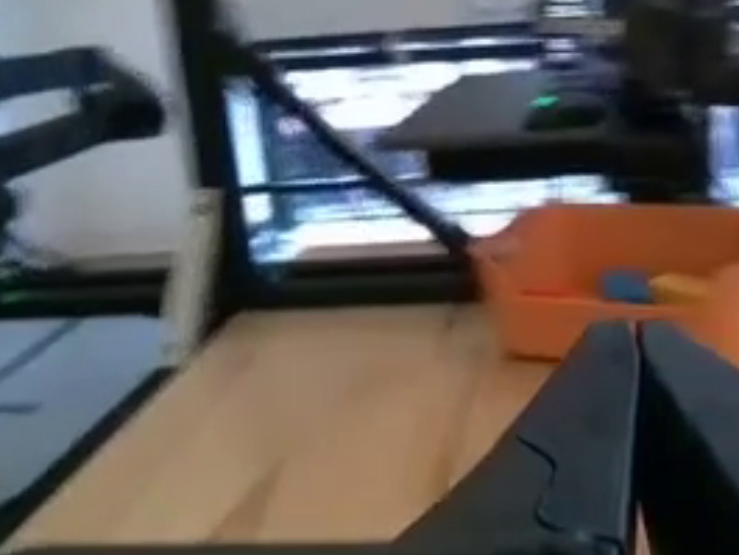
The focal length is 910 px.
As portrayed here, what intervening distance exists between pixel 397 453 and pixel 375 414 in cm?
5.4

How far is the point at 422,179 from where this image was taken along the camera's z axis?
1139mm

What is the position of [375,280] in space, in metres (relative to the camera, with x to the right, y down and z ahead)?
(0.009, 0.002, 0.795)

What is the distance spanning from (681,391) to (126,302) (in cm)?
80.0

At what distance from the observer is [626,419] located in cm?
7.6

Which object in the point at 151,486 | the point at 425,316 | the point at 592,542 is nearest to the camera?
the point at 592,542

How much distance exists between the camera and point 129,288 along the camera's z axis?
84.9 centimetres

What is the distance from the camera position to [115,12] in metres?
3.230

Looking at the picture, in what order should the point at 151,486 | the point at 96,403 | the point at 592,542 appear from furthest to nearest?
the point at 96,403, the point at 151,486, the point at 592,542

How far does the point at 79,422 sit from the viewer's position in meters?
0.650

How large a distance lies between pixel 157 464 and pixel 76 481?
0.141ft

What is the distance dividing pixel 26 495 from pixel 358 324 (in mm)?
269

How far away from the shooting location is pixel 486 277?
635 millimetres

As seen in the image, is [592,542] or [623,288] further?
[623,288]

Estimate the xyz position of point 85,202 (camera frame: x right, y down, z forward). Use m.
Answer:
(-1.017, -0.287, 3.599)

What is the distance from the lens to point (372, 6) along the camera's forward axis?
133.03 inches

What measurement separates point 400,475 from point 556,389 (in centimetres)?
45.1

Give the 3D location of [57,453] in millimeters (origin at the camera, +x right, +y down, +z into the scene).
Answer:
(-183, 105, 608)

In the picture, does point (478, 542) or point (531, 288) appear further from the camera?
point (531, 288)

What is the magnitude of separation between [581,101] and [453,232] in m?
0.532

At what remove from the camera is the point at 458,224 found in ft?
2.472

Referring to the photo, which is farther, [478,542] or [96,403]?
[96,403]

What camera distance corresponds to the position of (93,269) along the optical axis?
2.912ft
